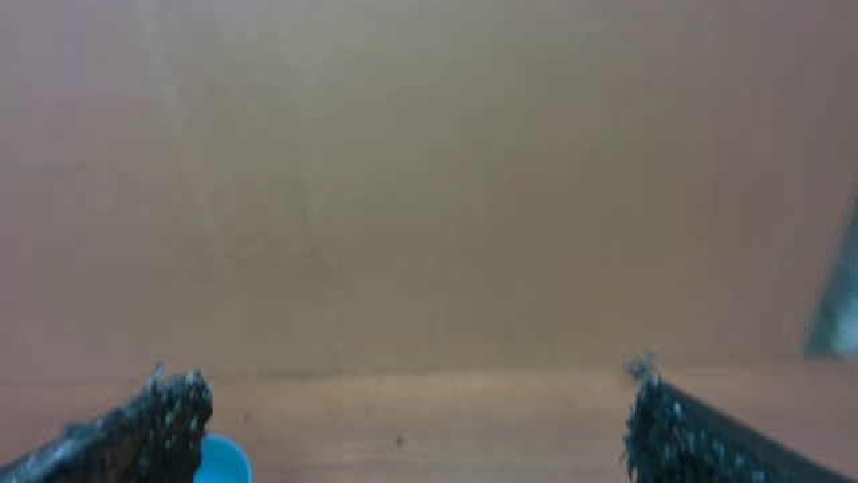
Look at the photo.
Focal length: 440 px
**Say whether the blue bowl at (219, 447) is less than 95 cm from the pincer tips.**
Yep

